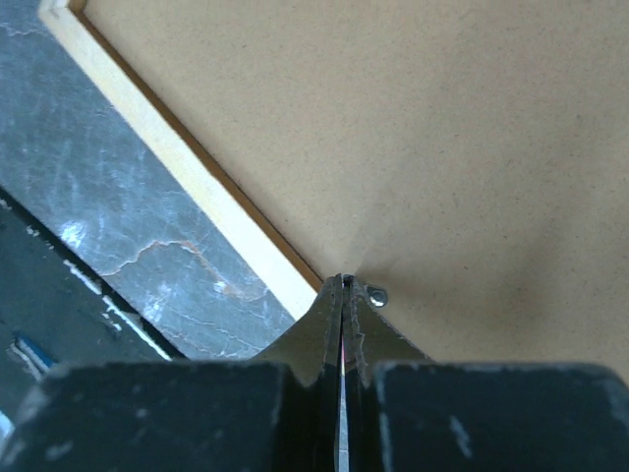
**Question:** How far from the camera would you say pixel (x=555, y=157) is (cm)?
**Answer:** roughly 13.1 cm

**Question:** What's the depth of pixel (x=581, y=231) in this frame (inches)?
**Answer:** roughly 5.1 in

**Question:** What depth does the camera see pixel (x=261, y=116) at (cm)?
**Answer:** roughly 17.2 cm

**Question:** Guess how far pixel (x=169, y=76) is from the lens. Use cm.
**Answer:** roughly 18.7 cm

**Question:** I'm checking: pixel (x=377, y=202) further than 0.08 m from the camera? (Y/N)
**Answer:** Y

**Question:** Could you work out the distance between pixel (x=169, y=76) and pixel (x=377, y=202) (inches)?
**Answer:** roughly 4.2 in

